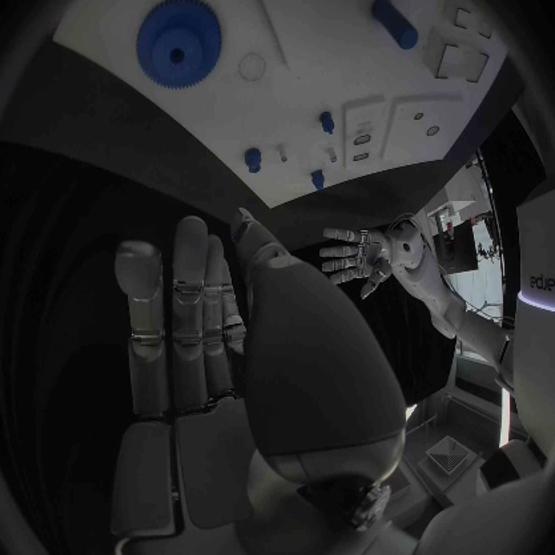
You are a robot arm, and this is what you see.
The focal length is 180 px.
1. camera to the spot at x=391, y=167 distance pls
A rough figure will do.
28 cm or so.
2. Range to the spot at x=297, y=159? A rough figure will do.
Depth: 25 cm.
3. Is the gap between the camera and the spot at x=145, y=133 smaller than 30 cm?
Yes.
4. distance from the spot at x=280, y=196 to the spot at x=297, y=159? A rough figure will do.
Estimated: 10 cm.
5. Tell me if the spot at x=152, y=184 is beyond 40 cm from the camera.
No.
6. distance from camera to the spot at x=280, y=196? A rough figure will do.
I'd say 35 cm.
